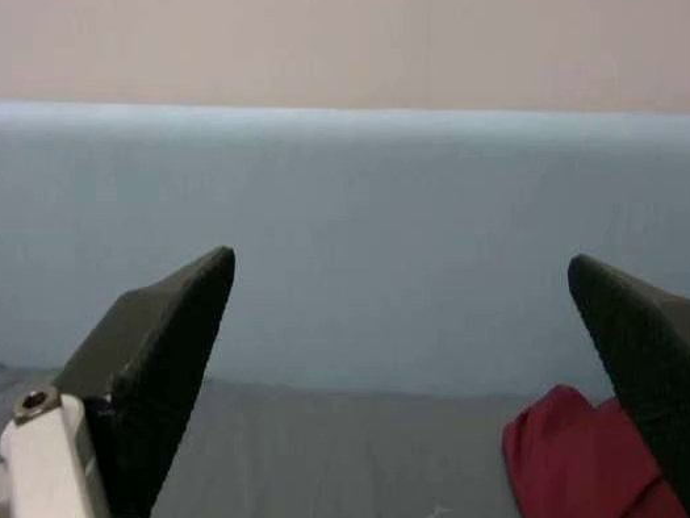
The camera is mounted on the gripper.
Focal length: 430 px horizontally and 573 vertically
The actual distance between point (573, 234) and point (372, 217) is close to 33.9 centimetres.
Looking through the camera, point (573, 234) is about 69.8 centimetres away.
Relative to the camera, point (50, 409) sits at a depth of 7.7 centimetres.
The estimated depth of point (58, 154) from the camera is 78.3 centimetres.
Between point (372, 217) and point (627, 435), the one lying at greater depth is point (372, 217).
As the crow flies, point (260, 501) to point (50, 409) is 44.9 centimetres.
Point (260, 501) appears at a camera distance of 48.4 centimetres.
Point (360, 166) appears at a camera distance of 72.6 centimetres.
